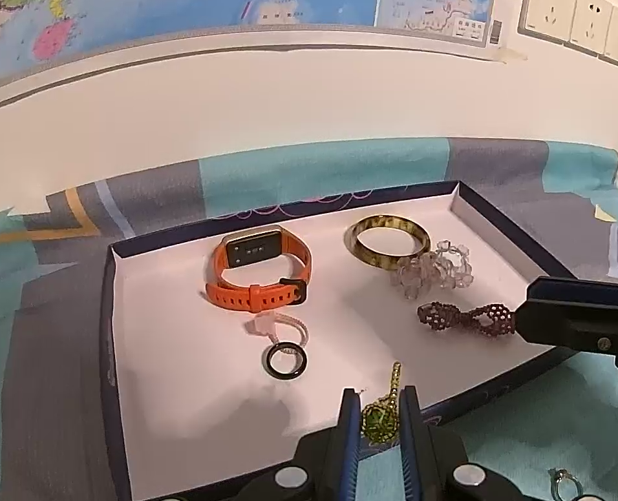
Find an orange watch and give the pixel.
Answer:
(258,276)

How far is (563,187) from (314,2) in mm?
421

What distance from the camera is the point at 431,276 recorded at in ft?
0.879

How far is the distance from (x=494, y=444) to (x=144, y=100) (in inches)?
13.77

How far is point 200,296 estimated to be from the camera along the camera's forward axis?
257 millimetres

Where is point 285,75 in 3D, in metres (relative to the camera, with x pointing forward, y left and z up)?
(0.327, 0.025, 0.154)

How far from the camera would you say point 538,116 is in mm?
432

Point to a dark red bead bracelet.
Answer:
(467, 319)

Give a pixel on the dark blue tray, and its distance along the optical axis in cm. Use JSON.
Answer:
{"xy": [109, 334], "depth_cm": 20.3}

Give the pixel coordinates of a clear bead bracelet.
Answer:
(435, 272)

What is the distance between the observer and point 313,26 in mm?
307

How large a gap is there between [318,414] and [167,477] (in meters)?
0.083

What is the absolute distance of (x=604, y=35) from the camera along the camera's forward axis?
374mm

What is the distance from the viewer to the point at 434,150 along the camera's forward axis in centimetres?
39.6

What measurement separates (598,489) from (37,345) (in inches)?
13.78

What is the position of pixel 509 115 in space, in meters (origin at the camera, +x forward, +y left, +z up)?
(0.420, -0.235, 0.173)

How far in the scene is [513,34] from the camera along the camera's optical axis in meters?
0.358

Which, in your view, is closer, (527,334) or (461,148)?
(527,334)

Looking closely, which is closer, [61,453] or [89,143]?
[61,453]

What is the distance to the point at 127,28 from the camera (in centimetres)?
25.8

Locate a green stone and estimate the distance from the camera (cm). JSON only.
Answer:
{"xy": [379, 418], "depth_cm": 11.9}

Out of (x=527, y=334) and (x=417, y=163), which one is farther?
(x=417, y=163)

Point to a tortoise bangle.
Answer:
[387, 240]
